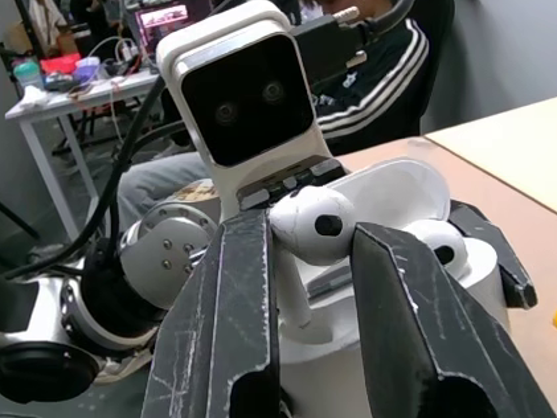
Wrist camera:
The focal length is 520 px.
Is the earbud at pixel column 311, row 224 or is the point at column 114, row 184 the farther one from the camera? Answer: The point at column 114, row 184, by depth.
For this image, determine the depth of the point at column 273, row 348. Answer: Approximately 6.1 centimetres.
Give me the range from the camera to the point at column 237, row 265. Answer: Roughly 7.5 centimetres.
Looking at this photo, what's the depth of the point at column 517, row 375? Answer: Roughly 6.2 centimetres from the viewpoint.
For this image, determine the depth of the point at column 233, row 240. Answer: I'd say 8.2 centimetres.
what depth is the point at column 308, row 140 at Answer: About 19.2 centimetres from the camera.
how far is the point at column 431, row 356 from the earbud at pixel column 311, row 224 in real life Answer: Around 3.9 centimetres, point to point.
